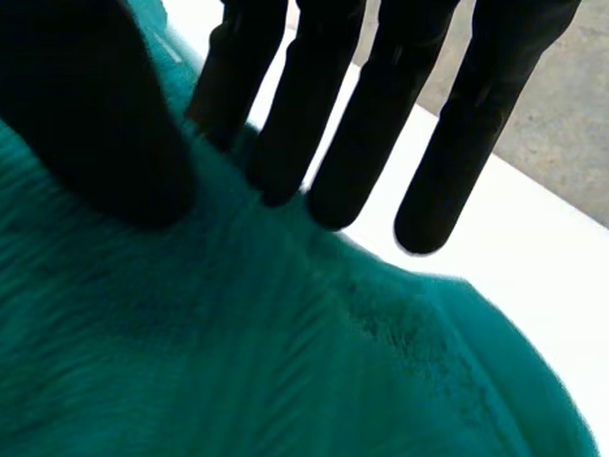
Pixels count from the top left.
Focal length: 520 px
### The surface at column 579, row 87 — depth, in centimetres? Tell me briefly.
The distance from the camera to the surface at column 579, row 87 is 52.9 cm.

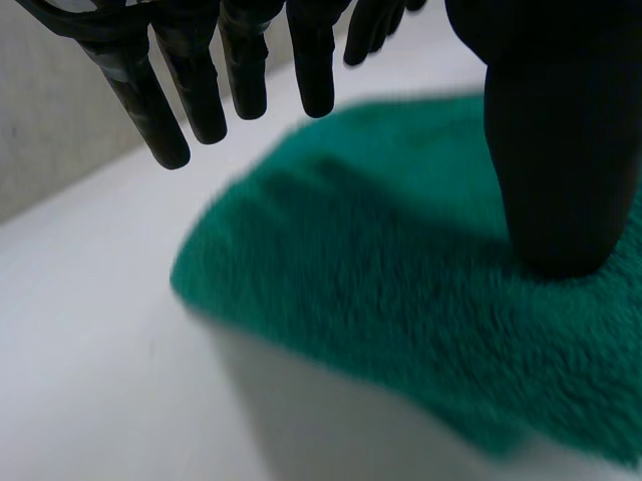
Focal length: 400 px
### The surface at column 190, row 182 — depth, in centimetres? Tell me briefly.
The distance from the camera to the surface at column 190, row 182 is 39.8 cm.

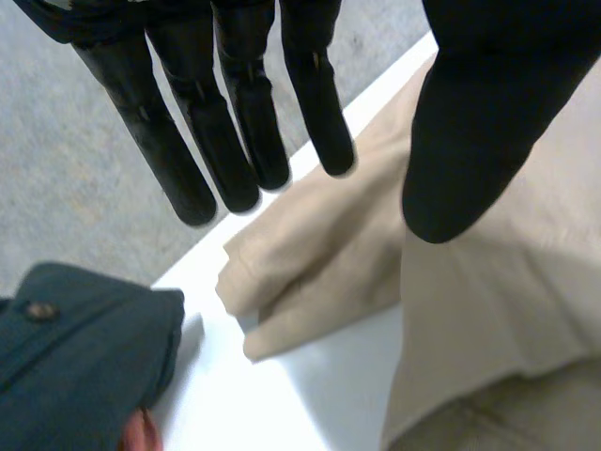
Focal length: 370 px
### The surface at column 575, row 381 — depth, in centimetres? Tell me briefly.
The distance from the camera to the surface at column 575, row 381 is 12.8 cm.

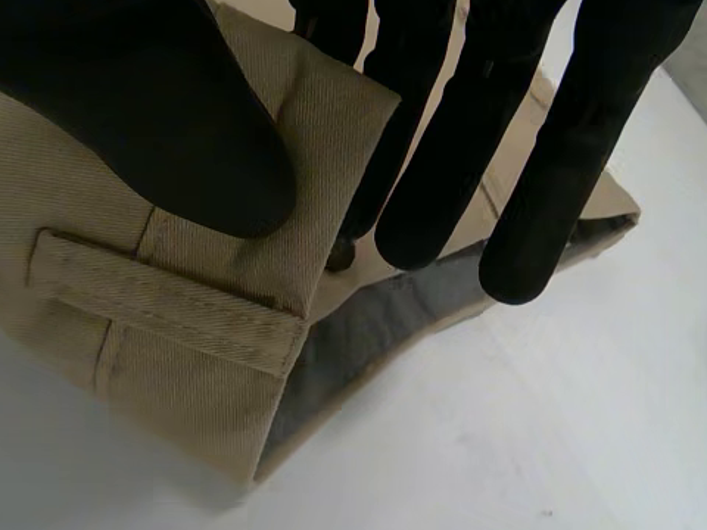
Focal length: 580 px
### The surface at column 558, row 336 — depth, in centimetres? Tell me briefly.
The distance from the camera to the surface at column 558, row 336 is 27.5 cm.

